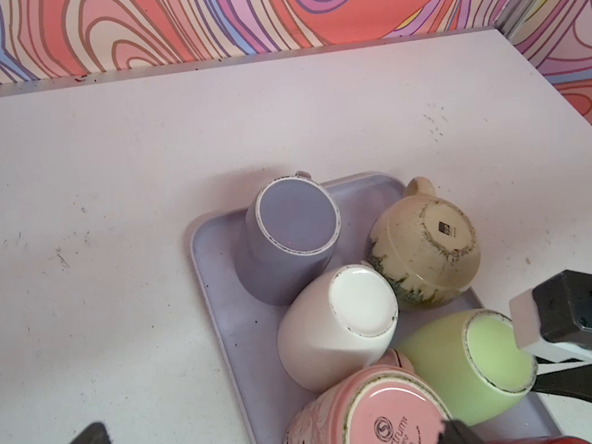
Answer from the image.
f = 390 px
- does the surface at (14, 304) sit closer to the lens than the surface at (157, 125) does
= Yes.
- Does the gap between the lens and the surface at (117, 204) exceed 87cm?
= No.
- Distance from camera: which is greater, the surface at (564, 257) or the surface at (180, 193)?
= surface at (564, 257)
- What is the depth value of the surface at (188, 114)? Use centimetres. Digits only.
= 46.5
- Estimate how far from the lens the surface at (258, 147) is. Use centimetres. Digits only.
= 46.6
- Can you measure the surface at (258, 147) to the surface at (180, 193)? Use centimetres. Digits only.
= 11.2
